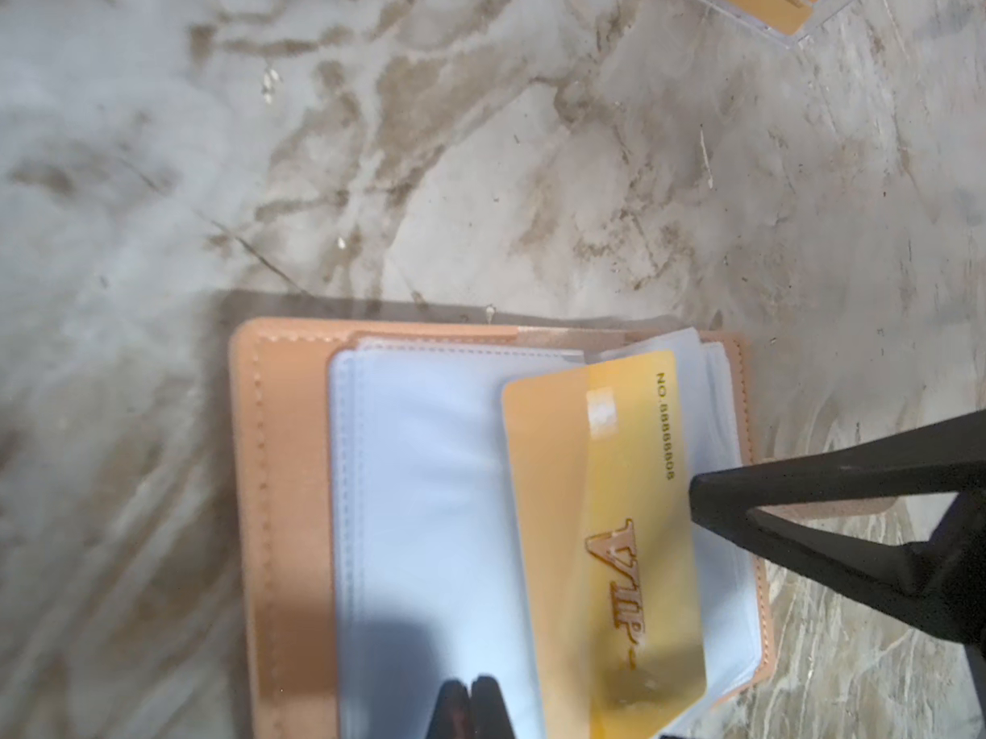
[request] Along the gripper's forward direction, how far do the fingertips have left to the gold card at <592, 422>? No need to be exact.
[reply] 5 cm
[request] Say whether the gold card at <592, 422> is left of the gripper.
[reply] No
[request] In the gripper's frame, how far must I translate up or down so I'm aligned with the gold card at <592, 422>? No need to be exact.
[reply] Up 3 cm
